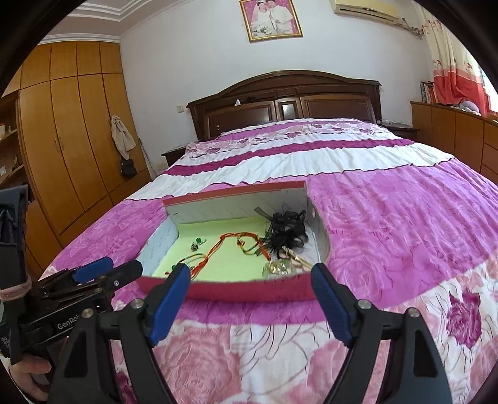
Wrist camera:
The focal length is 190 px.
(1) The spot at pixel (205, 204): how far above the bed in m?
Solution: 0.058 meters
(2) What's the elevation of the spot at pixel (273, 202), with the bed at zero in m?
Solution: 0.045 meters
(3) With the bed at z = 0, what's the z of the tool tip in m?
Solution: 0.102 meters
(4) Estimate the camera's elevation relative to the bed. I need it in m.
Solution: 0.200 meters
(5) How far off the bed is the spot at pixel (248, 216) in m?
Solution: 0.021 meters
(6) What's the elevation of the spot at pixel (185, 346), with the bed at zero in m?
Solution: 0.000 meters
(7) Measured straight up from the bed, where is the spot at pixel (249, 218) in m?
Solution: 0.017 meters
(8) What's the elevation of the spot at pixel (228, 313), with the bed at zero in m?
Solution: 0.000 meters
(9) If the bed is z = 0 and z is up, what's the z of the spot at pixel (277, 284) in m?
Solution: 0.037 meters
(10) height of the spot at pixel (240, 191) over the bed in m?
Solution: 0.074 meters
